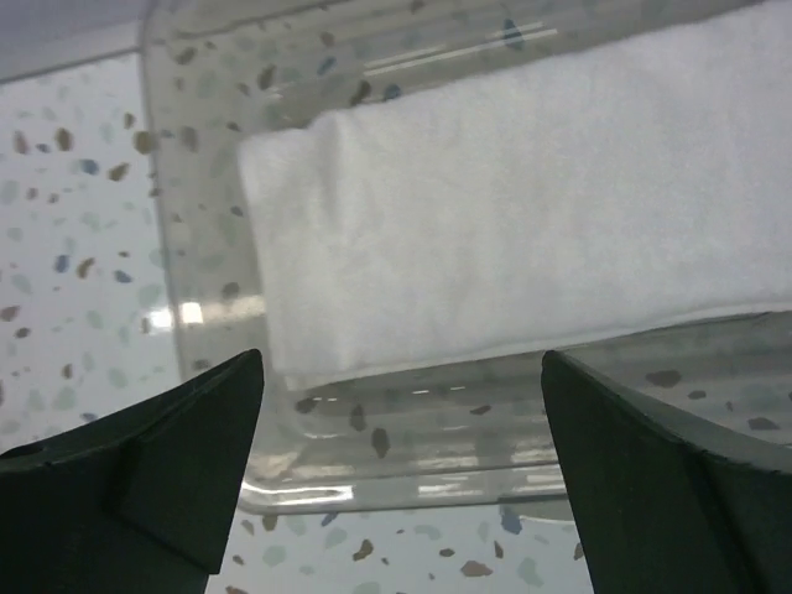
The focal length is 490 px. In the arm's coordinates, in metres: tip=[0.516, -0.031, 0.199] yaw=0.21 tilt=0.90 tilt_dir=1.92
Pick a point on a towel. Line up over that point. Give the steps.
Towel: pixel (595, 194)
Going straight down, the gripper lands at: (450, 335)
Offset right in the image: about 0.089 m
Offset up in the image: about 0.086 m
Image right, in the arm's axes = (cos(yaw), sin(yaw)) = (cos(0.21), sin(0.21)) = (0.978, 0.208)
Image up, in the arm's axes = (-sin(yaw), cos(yaw)) = (-0.208, 0.978)
Move = offset right * image right + offset up * image up = 0.089 * (0.978, 0.208) + 0.086 * (-0.208, 0.978) = (0.069, 0.103) m
Goal = tip + move = (0.516, -0.031) + (0.069, 0.103) = (0.585, 0.072) m
Distance to move = sqrt(0.069^2 + 0.103^2) = 0.124 m
Already lined up (within 0.02 m)? 0.124 >= 0.02, so no
